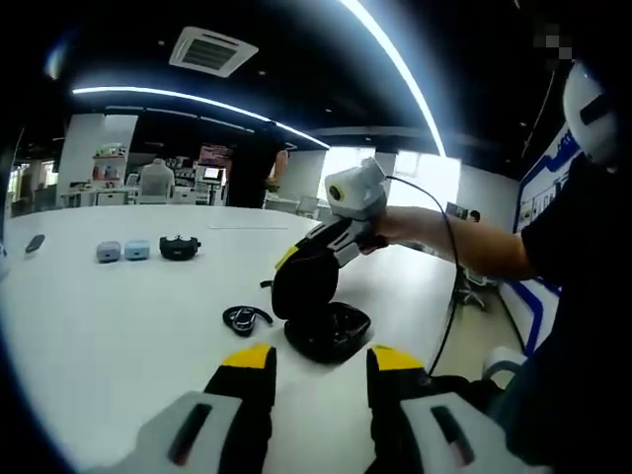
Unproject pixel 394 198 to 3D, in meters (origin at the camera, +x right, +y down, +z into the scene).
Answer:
(1.771, -1.204, 4.676)

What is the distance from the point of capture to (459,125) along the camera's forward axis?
253.8 centimetres

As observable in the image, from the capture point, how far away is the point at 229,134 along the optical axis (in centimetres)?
527.0

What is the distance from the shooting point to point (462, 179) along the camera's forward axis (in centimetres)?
363.1

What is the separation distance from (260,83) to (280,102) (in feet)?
2.504

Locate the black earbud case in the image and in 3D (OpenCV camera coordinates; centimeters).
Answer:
(328,335), at (0.7, 7.3, 16.6)

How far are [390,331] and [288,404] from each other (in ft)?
0.485

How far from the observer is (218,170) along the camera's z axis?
286.4 centimetres

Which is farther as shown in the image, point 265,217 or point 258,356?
point 265,217

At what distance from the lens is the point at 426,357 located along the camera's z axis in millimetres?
170

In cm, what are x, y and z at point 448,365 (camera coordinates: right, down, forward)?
(92.8, 84.3, 112.4)

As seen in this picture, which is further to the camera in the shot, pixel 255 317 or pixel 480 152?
pixel 480 152

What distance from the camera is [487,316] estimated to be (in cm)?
195.2

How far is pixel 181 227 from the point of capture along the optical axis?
47.3 cm

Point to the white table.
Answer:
[118,327]

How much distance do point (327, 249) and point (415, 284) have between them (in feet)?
0.771

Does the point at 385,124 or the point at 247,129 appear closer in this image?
the point at 385,124

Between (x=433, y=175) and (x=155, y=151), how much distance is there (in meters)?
7.572

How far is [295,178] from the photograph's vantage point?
6.236m
